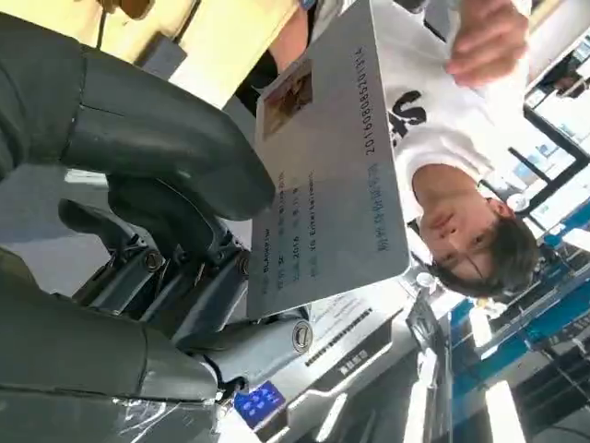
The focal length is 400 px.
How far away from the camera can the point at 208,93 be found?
0.600 m

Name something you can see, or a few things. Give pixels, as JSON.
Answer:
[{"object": "card", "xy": [332, 176]}]

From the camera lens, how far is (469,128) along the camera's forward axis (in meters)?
0.829

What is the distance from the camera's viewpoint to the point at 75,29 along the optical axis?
37.1 cm

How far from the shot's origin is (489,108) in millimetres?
815

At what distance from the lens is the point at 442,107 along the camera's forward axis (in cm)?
83.4

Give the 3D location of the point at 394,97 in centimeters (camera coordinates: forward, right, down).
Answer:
(85.7, 20.8, -26.2)

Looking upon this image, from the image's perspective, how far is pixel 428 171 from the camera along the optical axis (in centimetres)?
86.1

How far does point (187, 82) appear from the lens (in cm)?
54.9

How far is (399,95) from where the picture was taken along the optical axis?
854 millimetres

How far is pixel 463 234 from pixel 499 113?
0.847 feet

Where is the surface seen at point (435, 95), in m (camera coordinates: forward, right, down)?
(0.835, 0.287, -0.258)
